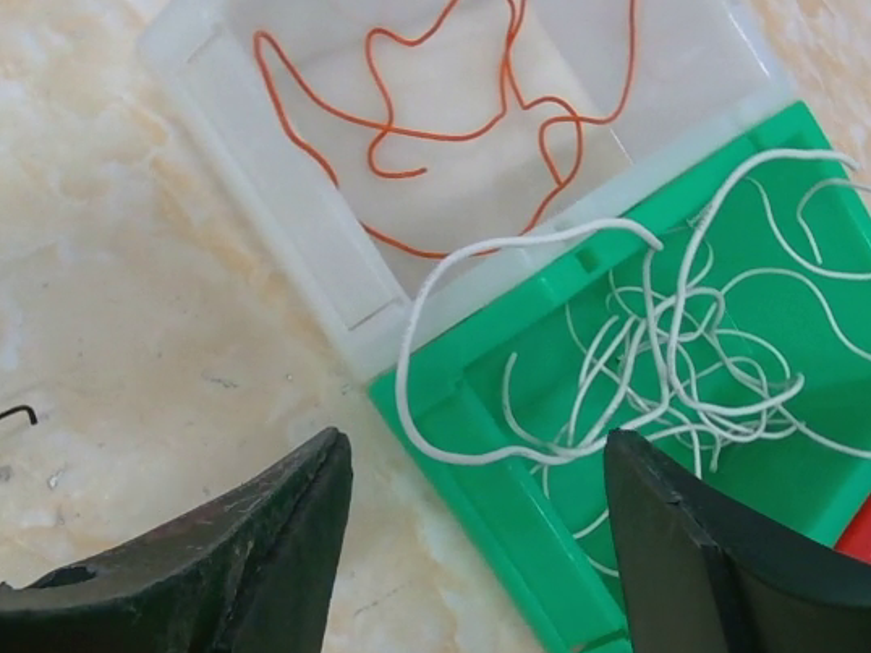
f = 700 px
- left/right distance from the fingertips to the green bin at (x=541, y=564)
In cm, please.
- right by 1.7 centimetres
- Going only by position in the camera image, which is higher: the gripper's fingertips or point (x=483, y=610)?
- the gripper's fingertips
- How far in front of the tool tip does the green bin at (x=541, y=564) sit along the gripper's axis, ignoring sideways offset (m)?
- 0.006 metres
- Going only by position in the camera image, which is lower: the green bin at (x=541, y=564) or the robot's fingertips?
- the green bin at (x=541, y=564)
